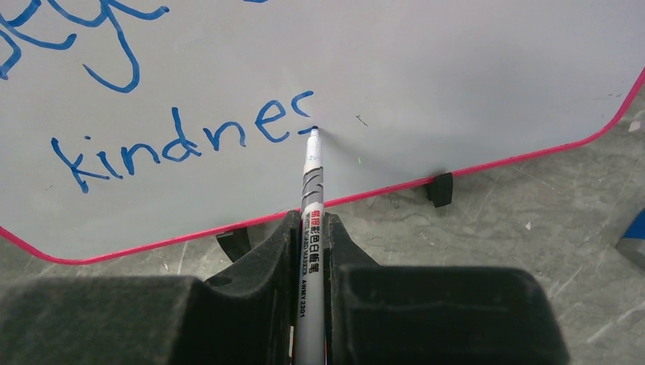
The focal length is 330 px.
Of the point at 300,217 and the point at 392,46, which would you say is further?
the point at 392,46

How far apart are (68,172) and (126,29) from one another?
97 mm

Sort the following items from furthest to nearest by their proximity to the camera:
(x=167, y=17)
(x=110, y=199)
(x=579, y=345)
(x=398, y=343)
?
(x=579, y=345), (x=110, y=199), (x=167, y=17), (x=398, y=343)

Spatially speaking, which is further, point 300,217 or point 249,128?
point 249,128

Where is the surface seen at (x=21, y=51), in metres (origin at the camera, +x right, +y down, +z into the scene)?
(-0.131, -0.055, 0.140)

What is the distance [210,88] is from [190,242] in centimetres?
15.2

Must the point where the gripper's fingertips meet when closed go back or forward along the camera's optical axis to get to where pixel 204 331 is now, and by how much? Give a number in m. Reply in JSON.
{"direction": "back", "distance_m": 0.107}

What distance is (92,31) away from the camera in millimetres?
138

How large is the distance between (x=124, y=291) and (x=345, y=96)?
0.158m

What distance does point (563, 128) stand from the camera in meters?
0.220

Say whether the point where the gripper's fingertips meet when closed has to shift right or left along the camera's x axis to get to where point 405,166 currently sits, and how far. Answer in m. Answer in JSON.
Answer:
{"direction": "right", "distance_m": 0.058}

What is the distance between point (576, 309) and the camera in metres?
0.256

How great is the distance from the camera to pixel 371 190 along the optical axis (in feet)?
0.773

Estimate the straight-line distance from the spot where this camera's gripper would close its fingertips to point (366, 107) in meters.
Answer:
0.075

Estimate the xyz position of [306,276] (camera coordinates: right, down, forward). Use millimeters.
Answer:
(-7, 32, 110)

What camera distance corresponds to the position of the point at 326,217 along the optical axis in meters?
0.138

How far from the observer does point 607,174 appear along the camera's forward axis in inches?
10.48

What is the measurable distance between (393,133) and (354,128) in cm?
2.5

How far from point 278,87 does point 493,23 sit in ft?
0.365

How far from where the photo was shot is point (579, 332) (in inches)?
10.01

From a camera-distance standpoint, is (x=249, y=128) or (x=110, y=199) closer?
(x=249, y=128)

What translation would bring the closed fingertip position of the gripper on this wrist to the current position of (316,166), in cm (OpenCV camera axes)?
(0.0, -2.6, 1.3)

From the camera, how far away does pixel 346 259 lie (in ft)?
0.302

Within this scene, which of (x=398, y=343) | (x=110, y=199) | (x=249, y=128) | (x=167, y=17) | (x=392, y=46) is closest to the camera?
(x=398, y=343)

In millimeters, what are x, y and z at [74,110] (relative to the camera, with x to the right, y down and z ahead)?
(-126, -35, 161)

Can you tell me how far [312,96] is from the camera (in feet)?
0.575

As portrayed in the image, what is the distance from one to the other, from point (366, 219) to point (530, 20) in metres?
0.168
